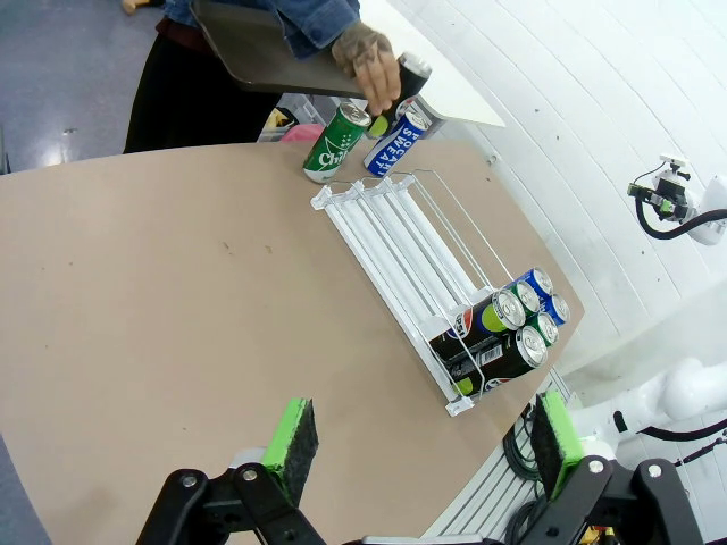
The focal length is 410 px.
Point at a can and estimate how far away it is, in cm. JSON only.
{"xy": [347, 127], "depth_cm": 54.9}
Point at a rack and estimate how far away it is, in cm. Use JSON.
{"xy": [415, 250], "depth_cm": 67.6}
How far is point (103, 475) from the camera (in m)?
0.278
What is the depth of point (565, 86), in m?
1.660
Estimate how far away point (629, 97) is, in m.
1.467
